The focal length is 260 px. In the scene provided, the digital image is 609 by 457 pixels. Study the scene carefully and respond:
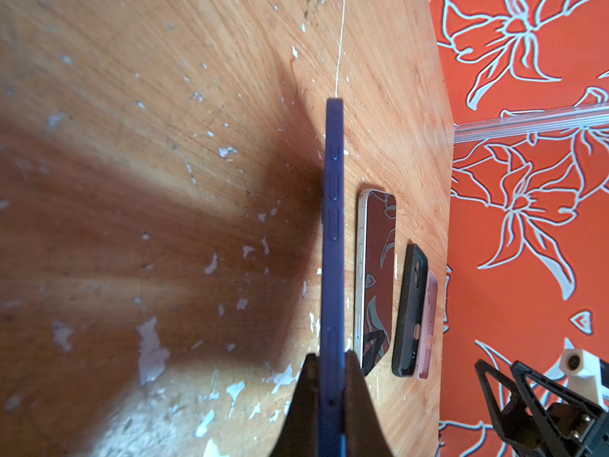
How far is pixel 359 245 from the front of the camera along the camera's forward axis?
0.205 metres

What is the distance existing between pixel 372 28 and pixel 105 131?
0.239m

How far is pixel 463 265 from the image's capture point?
2.095ft

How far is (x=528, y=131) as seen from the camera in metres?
0.617

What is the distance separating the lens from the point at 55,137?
71mm

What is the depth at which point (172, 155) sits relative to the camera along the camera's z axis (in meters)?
0.094

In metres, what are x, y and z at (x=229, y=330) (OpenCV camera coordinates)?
(-0.032, 0.041, 0.115)

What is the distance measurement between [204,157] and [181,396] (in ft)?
0.276

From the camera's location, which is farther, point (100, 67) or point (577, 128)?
point (577, 128)

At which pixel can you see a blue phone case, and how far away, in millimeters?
[333, 221], 98 millimeters

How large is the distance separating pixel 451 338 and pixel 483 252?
21.9 cm

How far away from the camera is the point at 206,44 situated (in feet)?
0.335

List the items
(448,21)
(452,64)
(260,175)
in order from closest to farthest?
(260,175)
(448,21)
(452,64)

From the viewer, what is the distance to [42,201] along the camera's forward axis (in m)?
0.070

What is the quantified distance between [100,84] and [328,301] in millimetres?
92

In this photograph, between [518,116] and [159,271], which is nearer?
[159,271]

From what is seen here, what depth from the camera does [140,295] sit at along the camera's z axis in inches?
3.46

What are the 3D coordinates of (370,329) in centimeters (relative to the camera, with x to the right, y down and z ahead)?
(5.8, 8.1, 21.9)
